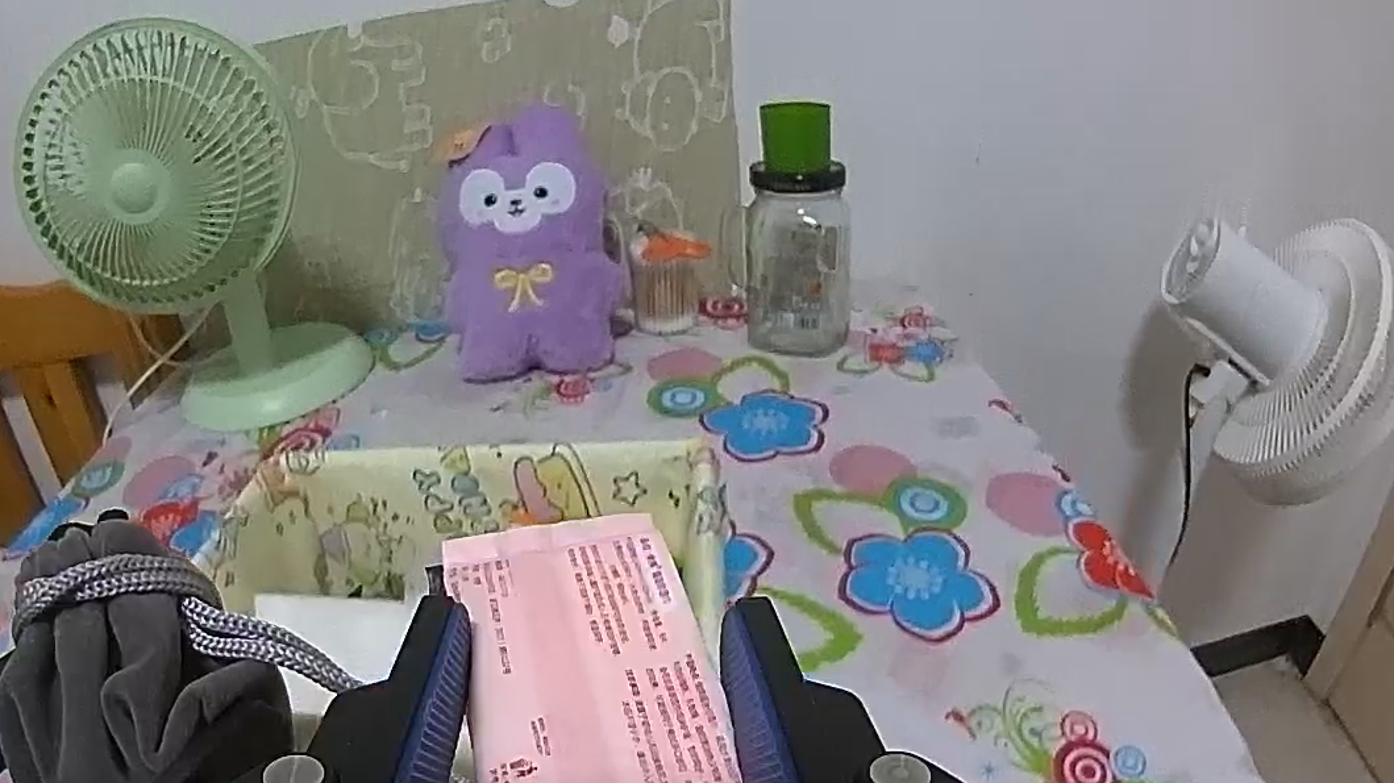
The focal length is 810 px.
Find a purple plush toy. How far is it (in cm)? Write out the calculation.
Position in the image: (537, 290)
Endpoints: (444, 248), (602, 233)
Apparent size = √((602 - 444)² + (248 - 233)²) = 159 px
Physical size ≈ 12.7 cm
Distance from the camera = focal length · physical size / apparent size = 810 · 12.7 / 159 = 64.7 cm
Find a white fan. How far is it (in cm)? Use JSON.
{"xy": [1284, 361], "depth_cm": 54.8}
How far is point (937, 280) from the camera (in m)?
0.74
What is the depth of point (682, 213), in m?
0.72
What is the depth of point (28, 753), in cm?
10.8
